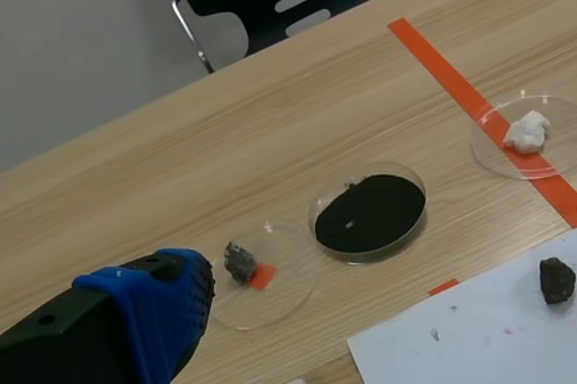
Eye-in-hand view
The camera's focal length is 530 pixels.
Q1. If you extend the line from the dark rock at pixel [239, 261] through the dark stone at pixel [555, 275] beyond the dark stone, does it keep heading left or right horizontally?
(A) right
(B) left
A1. A

Q2. If this photo were printed and then turned round through a full circle, which side would the dark stone be on, right or left?
(A) left
(B) right
A2. B

